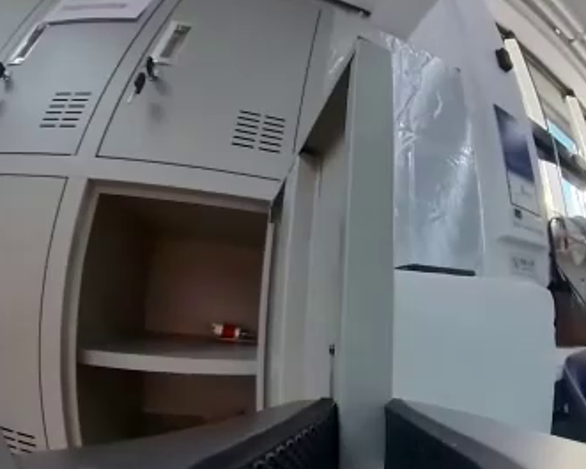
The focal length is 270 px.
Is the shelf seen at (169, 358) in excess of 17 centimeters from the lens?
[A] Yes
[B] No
[A] Yes
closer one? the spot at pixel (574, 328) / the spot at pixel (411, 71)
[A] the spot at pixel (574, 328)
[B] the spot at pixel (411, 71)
[B] the spot at pixel (411, 71)
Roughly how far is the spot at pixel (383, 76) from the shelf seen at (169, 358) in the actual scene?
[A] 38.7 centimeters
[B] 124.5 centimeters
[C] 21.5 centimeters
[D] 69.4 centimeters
[A] 38.7 centimeters
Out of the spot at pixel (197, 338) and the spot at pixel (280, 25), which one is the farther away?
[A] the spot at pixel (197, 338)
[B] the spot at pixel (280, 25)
[A] the spot at pixel (197, 338)
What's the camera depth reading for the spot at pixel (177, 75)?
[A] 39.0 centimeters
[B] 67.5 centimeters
[A] 39.0 centimeters
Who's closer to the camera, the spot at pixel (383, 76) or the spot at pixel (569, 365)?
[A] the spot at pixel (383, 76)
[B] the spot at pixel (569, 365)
[A] the spot at pixel (383, 76)
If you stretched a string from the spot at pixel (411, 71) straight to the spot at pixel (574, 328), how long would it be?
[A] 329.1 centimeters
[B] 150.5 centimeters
[B] 150.5 centimeters
